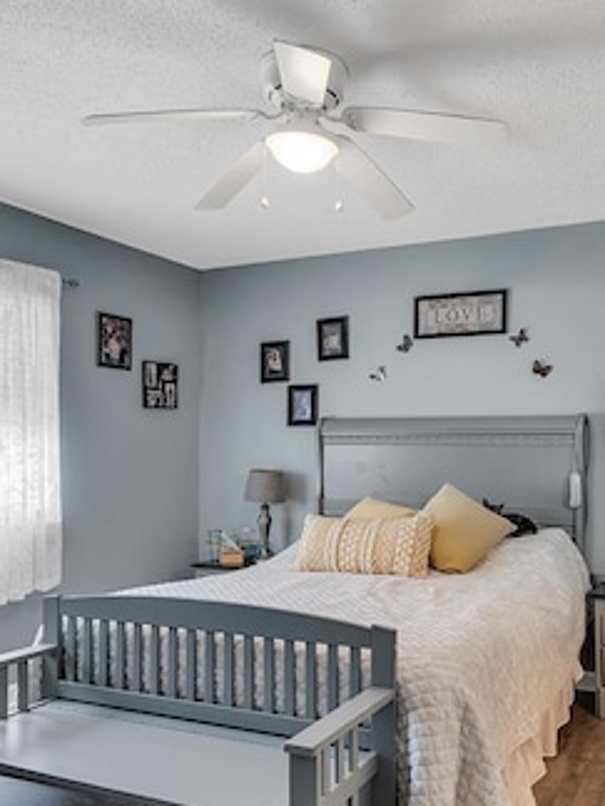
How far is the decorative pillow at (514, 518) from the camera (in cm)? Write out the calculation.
Edge pixels: (480, 502), (538, 532)
Actual size ≈ 35.2 cm
Size in the image = √((538 − 480)² + (532 − 502)²) = 65 px
Focal length ≈ 780 px
Depth = focal length × actual size / size in the image = 780 × 35.2 / 65 = 422.4 cm
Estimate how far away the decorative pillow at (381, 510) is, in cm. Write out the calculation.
Edge pixels: (349, 510), (417, 511)
Actual size ≈ 36.6 cm
Size in the image = √((417 − 349)² + (511 − 510)²) = 68 px
Depth = focal length × actual size / size in the image = 780 × 36.6 / 68 = 419.8 cm
